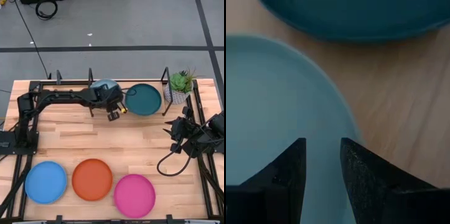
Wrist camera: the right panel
[INFO] nearer of pixel (231, 10) and the light teal plate located at (226, 118): The light teal plate located at (226, 118).
[INFO] pixel (393, 94) to the light teal plate located at (226, 118) straight line: 5.7 inches.
[INFO] camera-to-pixel (320, 185) distance: 5.6 inches.
[INFO] pixel (320, 185) / pixel (292, 85) distance: 3.1 inches.
